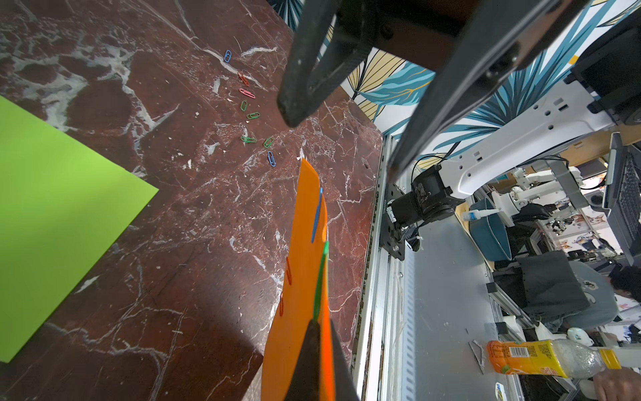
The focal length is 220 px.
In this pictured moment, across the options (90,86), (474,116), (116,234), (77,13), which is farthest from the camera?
(474,116)

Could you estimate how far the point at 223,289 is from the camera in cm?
24.4

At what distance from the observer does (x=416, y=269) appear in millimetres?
502

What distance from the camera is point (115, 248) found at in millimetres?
201

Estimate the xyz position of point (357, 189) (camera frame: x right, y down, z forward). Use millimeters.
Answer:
(82, -20, 491)

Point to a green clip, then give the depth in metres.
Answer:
(320, 277), 0.082 metres

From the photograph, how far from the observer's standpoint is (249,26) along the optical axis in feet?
1.55

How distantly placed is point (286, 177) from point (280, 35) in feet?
1.24

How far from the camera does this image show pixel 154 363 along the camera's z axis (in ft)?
0.62

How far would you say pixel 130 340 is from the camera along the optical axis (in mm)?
184

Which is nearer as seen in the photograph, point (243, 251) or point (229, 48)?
point (243, 251)

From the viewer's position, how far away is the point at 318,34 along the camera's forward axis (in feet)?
0.26

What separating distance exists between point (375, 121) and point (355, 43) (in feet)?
2.14

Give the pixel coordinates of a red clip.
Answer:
(288, 273)

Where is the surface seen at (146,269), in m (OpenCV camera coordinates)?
(-0.162, 0.061, 0.208)

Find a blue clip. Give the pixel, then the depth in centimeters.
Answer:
[316,218], 10.0 centimeters

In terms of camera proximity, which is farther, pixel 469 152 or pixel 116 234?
pixel 469 152

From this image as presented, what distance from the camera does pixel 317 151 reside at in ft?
1.48

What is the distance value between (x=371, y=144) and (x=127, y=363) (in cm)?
59.4

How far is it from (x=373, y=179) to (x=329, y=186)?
0.17 meters
